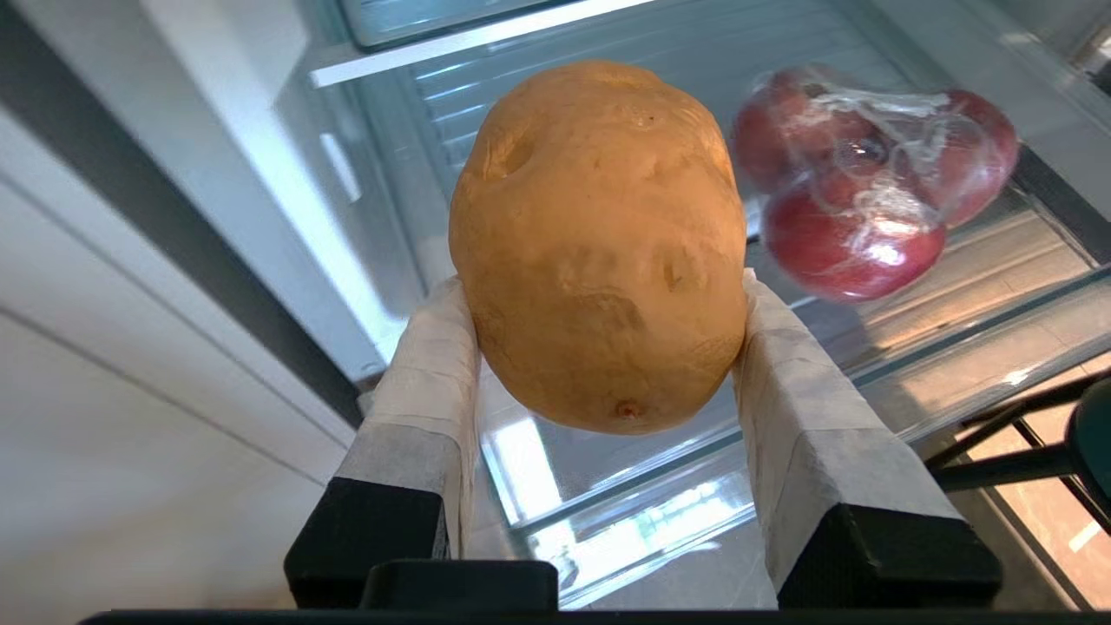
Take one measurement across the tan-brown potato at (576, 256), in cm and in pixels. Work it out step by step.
Real span ≈ 5.4 cm
Opposite edges: (462, 285), (743, 215)
Span in pixels = √((743 − 462)² + (285 − 215)²) = 290 px
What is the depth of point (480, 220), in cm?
10.1
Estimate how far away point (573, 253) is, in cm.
9.3
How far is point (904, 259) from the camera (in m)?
0.277
